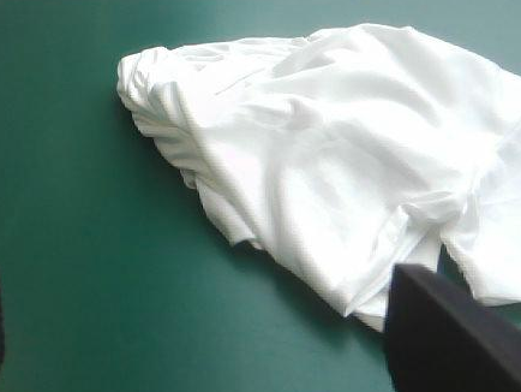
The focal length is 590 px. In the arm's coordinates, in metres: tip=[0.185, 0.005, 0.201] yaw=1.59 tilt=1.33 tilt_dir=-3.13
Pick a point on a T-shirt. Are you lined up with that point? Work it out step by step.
T-shirt: at (353, 148)
Where the gripper would land, going straight down: below the picture
Gap right in the picture ≈ 0.102 m
Gap up in the picture ≈ 0.229 m
Picture right, in the arm's axes = (cos(yaw), sin(yaw)) = (cos(1.59), sin(1.59)) = (-0.019, 1.000)
Picture up, in the arm's axes = (-sin(yaw), cos(yaw)) = (-1.000, -0.019)
Move = gap right * picture right + gap up * picture up = 0.102 * (-0.019, 1.000) + 0.229 * (-1.000, -0.019) = (-0.231, 0.098) m
New position = tip + move = (0.185, 0.005) + (-0.231, 0.098) = (-0.046, 0.103) m
Length of the move = sqrt((-0.231)^2 + 0.098^2) = 0.251 m
Lined up (within 0.02 m)? 0.251 >= 0.02, so no
